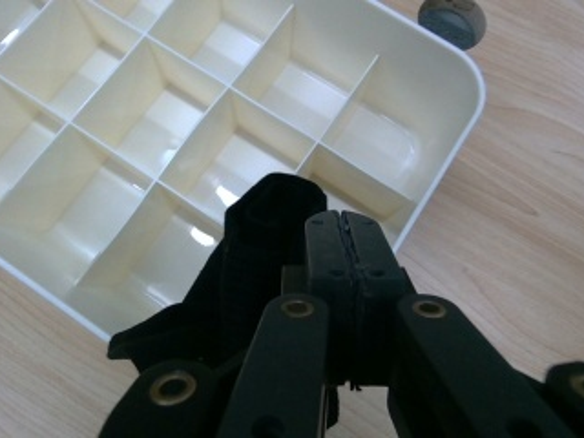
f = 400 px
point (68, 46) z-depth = 248 mm.
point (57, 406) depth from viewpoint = 225 mm.
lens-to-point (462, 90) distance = 198 mm.
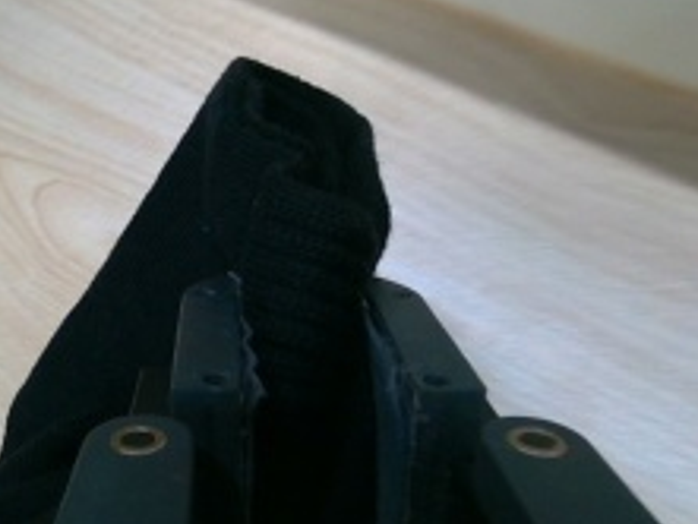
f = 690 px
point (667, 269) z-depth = 172 mm.
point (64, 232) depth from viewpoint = 216 mm.
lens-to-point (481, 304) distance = 179 mm.
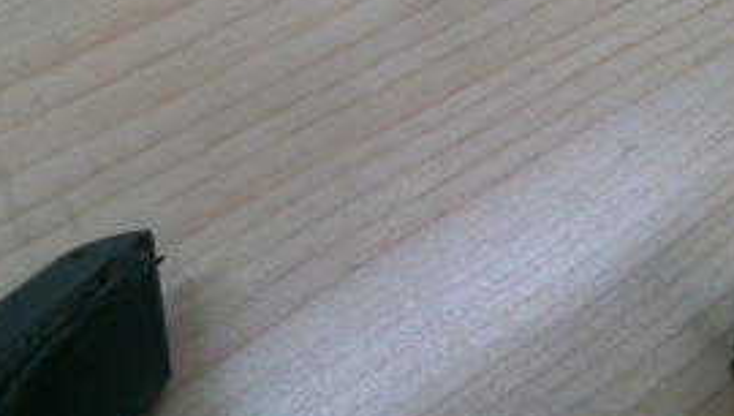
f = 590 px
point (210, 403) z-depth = 95 mm.
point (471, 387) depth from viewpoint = 94 mm.
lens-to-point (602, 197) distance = 108 mm.
